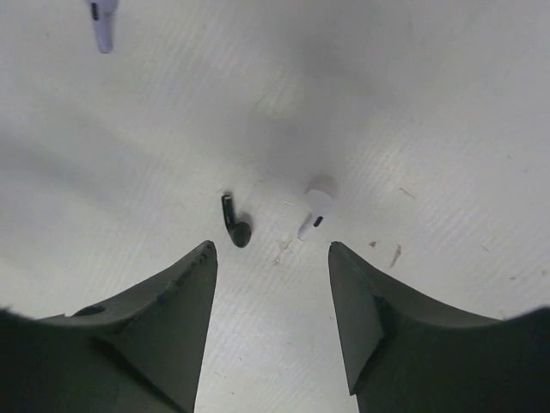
### Distance of the spot at (155, 284) from the lens?
(A) 185 mm (B) 95 mm (C) 49 mm (D) 25 mm
B

### Which lies at a shorter distance from the camera: the spot at (228, 343) or the black earbud located at (233, 223)?
(A) the spot at (228, 343) (B) the black earbud located at (233, 223)
B

### Tell me the distance from the viewpoint to the lilac earbud located at (102, 21).
(A) 112 mm (B) 171 mm
B

### What's the straight distance from the black earbud located at (233, 223) over to the white earbud located at (316, 206)?
(A) 51 mm (B) 33 mm
A

### How much distance separates the camera from the white earbud located at (316, 206)?
(A) 198 mm (B) 387 mm
A

### Could you estimate how far the spot at (407, 300) is from the camera?
(A) 43 mm (B) 158 mm (C) 83 mm (D) 300 mm
C

### What's nearer the camera in this picture, the spot at (111, 313) or the spot at (374, 175)?
(A) the spot at (111, 313) (B) the spot at (374, 175)
A

